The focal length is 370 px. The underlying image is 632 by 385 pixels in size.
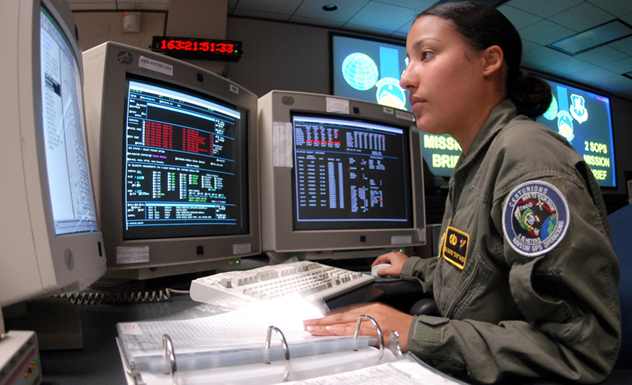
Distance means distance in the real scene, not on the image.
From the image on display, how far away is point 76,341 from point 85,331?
90mm

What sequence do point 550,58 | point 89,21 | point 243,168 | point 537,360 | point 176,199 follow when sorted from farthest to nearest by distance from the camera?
point 550,58, point 89,21, point 243,168, point 176,199, point 537,360

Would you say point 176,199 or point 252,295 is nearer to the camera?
point 252,295

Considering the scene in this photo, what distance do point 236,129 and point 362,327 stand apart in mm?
746

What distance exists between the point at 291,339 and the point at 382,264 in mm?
686

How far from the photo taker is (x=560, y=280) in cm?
44

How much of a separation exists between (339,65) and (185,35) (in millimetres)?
1502

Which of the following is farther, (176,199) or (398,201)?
(398,201)

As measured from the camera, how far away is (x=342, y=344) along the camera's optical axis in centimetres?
45

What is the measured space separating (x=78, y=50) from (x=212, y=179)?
0.41 meters

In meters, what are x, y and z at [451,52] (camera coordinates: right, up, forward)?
(0.28, 0.29, 0.78)

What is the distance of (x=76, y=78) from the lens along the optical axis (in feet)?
2.01

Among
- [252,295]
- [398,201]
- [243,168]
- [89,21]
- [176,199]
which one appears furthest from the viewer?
[89,21]

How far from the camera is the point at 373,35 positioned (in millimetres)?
4047

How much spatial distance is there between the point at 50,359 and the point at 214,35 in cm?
310

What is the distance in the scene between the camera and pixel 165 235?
0.85 m

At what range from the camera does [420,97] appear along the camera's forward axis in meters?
0.82

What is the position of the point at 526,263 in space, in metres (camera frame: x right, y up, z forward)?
(0.27, -0.09, 0.47)

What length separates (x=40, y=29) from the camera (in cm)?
42

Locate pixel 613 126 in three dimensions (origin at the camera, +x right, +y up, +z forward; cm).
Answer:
(451, 101, 562)

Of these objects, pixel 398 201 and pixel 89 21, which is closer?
pixel 398 201

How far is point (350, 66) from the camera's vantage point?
3.82m

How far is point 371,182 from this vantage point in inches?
50.9
